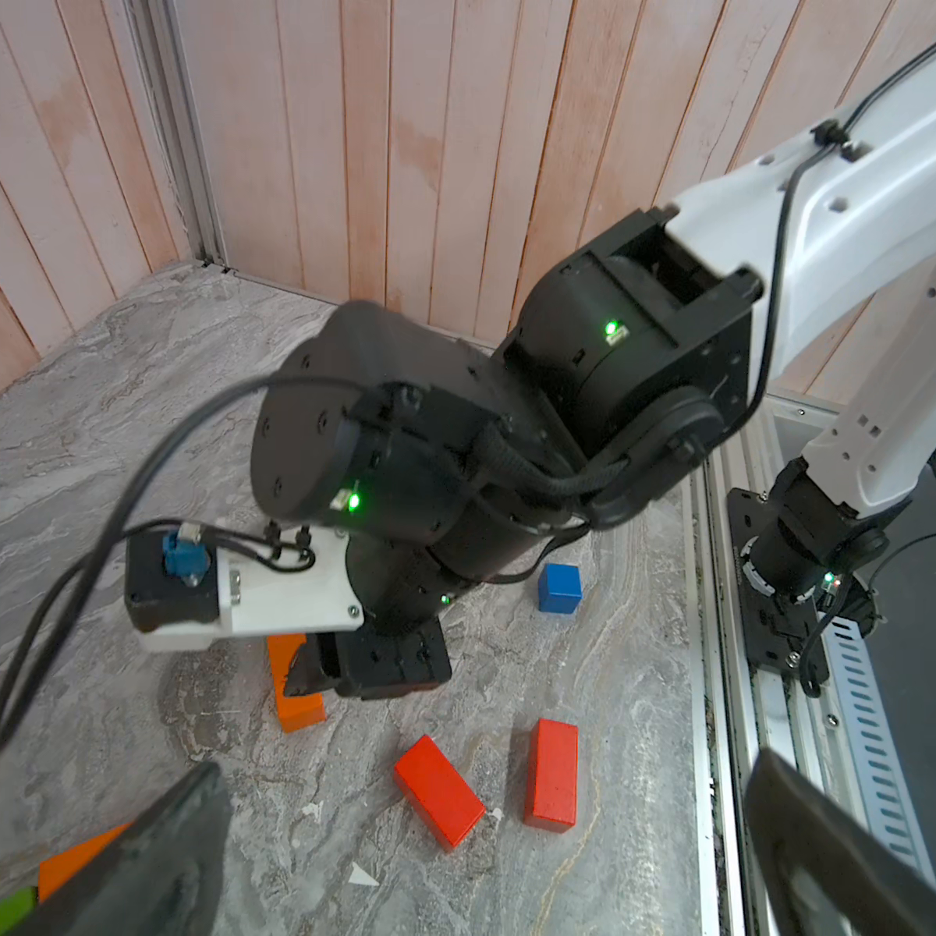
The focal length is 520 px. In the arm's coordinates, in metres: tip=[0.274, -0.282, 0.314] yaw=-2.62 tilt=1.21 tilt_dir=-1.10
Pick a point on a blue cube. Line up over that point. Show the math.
Blue cube: at (558, 586)
Going straight down, the gripper lands at: (429, 925)
Gap right in the image: about 0.094 m
Gap up in the image: about 0.209 m
Image right, in the arm's axes = (cos(yaw), sin(yaw)) = (cos(-2.62), sin(-2.62)) = (-0.867, -0.498)
Image up, in the arm's axes = (-sin(yaw), cos(yaw)) = (0.498, -0.867)
Move = gap right * image right + gap up * image up = 0.094 * (-0.867, -0.498) + 0.209 * (0.498, -0.867) = (0.023, -0.228) m
New position = tip + move = (0.274, -0.282) + (0.023, -0.228) = (0.297, -0.510) m
Length of the move = sqrt(0.023^2 + (-0.228)^2) = 0.229 m
Lined up to begin with (within 0.02 m)? 0.229 >= 0.02, so no
